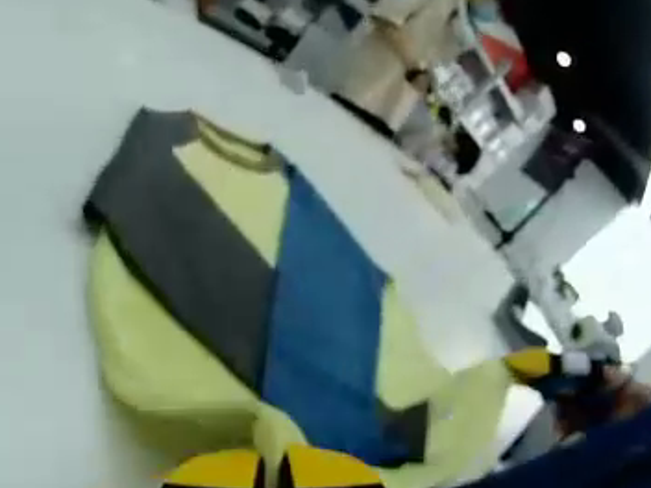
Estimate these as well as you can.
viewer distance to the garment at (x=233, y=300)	9.9 inches.
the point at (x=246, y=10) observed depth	89.9 inches.
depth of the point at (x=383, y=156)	49.3 inches.
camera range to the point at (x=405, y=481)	8.3 inches.
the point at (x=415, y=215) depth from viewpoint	35.9 inches.
